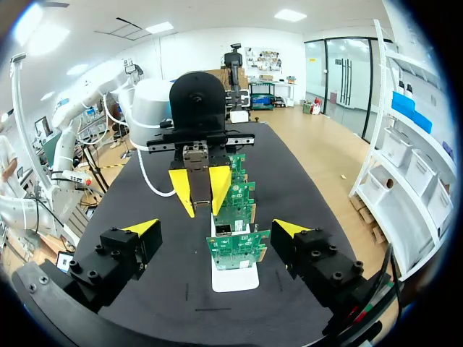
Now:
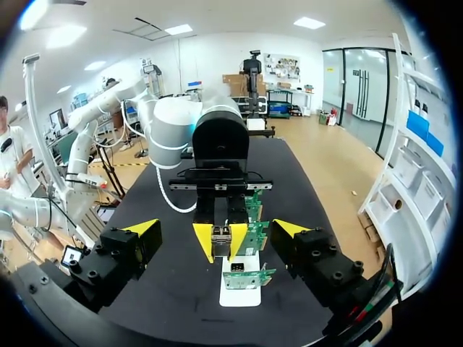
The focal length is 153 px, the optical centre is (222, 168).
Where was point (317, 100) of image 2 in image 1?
[300, 91]
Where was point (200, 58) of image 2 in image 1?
[181, 56]
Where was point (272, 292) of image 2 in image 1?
[270, 270]
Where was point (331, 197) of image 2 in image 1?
[320, 182]
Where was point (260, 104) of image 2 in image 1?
[242, 97]
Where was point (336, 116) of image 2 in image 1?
[320, 105]
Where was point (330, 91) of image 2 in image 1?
[313, 81]
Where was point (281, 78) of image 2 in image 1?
[263, 71]
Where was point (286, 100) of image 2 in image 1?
[268, 91]
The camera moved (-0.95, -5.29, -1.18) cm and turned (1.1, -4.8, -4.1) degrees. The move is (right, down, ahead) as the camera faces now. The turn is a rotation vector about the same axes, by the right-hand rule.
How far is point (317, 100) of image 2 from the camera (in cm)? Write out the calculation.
Match in image 1: (300, 91)
Lens distortion: too large to triangulate
Estimated depth ≈ 345.1 cm
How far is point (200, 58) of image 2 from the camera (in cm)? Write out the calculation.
Match in image 1: (181, 56)
Lens distortion: too large to triangulate
Estimated depth ≈ 292.4 cm
